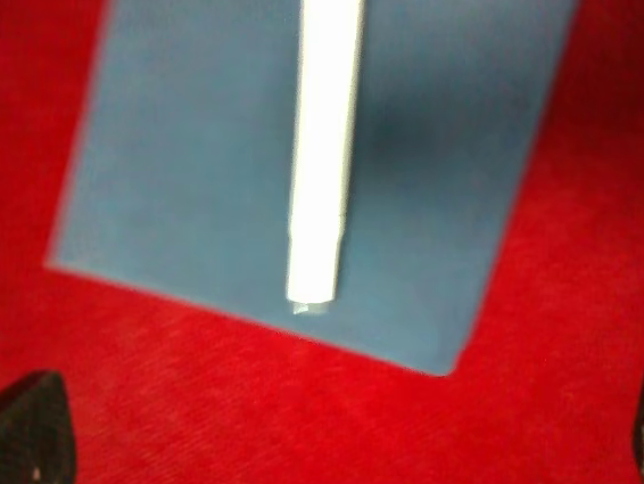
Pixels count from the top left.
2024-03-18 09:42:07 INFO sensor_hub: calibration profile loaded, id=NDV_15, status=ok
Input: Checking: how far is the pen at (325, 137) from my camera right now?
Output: 244 millimetres.
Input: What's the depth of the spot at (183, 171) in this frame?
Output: 251 millimetres.
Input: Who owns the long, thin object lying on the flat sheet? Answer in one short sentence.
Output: The photo can't tell us who owns it.
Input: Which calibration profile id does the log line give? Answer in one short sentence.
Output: The calibration profile id is NDV_15.
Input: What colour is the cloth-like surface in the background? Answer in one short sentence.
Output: The surface is red.
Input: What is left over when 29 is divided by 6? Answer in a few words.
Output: A remainder of five
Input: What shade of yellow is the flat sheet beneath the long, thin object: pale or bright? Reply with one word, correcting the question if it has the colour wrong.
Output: Blue
